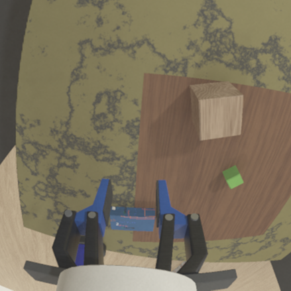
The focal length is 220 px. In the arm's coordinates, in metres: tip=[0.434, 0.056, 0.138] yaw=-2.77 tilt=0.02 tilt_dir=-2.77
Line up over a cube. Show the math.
Cube: at (216, 110)
Spot straight below the gripper: (138, 107)
Offset right in the picture ≈ 0.084 m
Offset up in the picture ≈ 0.021 m
Picture right, in the arm's axes = (cos(yaw), sin(yaw)) = (cos(-2.77), sin(-2.77)) = (-0.932, -0.363)
Picture up, in the arm's axes = (-sin(yaw), cos(yaw)) = (0.363, -0.932)
Move = offset right · picture right + offset up · picture up = 0.084 · (-0.932, -0.363) + 0.021 · (0.363, -0.932) = (-0.071, -0.050) m
Target = tip + move = (0.434, 0.056) + (-0.071, -0.050) = (0.363, 0.006) m
Distance to move = √((-0.071)² + (-0.050)²) = 0.087 m
Lined up already (within 0.02 m)? 0.087 ≥ 0.02, so no
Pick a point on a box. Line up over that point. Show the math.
Box: at (132, 219)
Spot straight below the gripper: (138, 107)
Offset right in the picture ≈ -0.014 m
Offset up in the picture ≈ -0.203 m
Picture right, in the arm's axes = (cos(yaw), sin(yaw)) = (cos(-2.77), sin(-2.77)) = (-0.932, -0.363)
Picture up, in the arm's axes = (-sin(yaw), cos(yaw)) = (0.363, -0.932)
Move = offset right · picture right + offset up · picture up = -0.014 · (-0.932, -0.363) + (-0.203) · (0.363, -0.932) = (-0.061, 0.194) m
Target = tip + move = (0.434, 0.056) + (-0.061, 0.194) = (0.373, 0.250) m
Distance to move = √((-0.061)² + 0.194²) = 0.203 m
Lined up already (within 0.02 m)? 0.203 ≥ 0.02, so no
